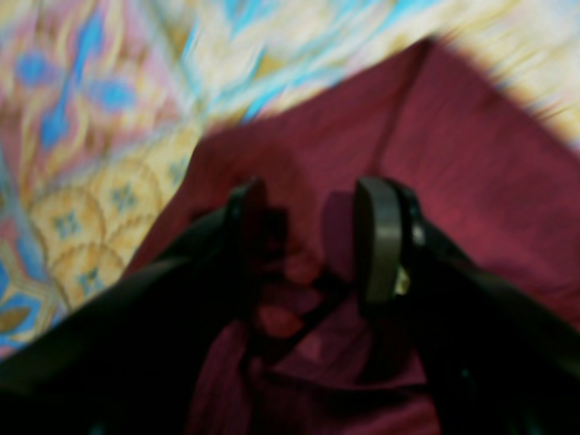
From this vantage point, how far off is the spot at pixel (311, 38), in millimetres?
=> approx. 159 millimetres
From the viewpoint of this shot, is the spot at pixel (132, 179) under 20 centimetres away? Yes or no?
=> yes
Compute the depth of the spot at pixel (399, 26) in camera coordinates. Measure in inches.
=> approx. 6.1 inches
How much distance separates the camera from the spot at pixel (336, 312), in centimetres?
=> approx. 13.8 centimetres
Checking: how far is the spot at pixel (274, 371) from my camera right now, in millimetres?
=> approx. 138 millimetres
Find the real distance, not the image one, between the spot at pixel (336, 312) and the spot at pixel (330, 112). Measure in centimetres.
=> approx. 9.0 centimetres
